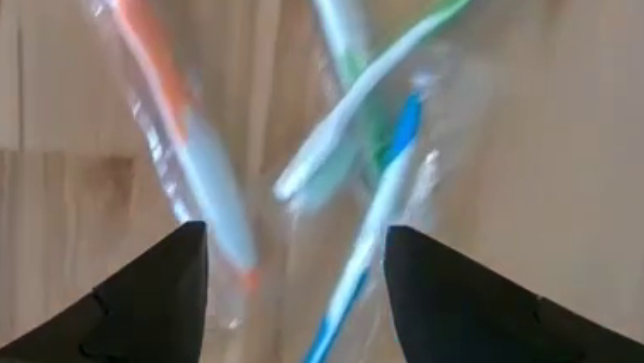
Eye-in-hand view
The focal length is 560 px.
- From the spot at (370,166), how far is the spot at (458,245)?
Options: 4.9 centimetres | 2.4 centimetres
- 4.9 centimetres
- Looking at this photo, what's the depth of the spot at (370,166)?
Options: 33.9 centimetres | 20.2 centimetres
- 20.2 centimetres
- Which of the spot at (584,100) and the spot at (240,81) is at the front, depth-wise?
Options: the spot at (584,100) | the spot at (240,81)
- the spot at (240,81)
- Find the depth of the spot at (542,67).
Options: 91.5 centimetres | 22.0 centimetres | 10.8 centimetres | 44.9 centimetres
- 22.0 centimetres
